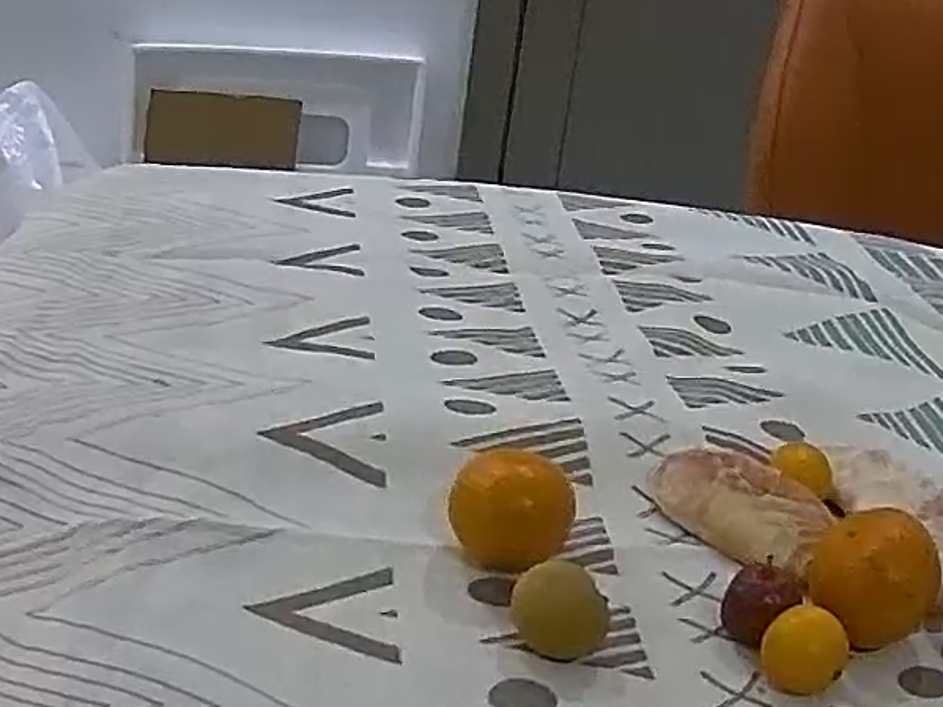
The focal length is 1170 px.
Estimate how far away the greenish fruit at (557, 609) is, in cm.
32.6
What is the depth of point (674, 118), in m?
1.81
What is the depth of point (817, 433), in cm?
45.3
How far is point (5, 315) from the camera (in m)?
0.45
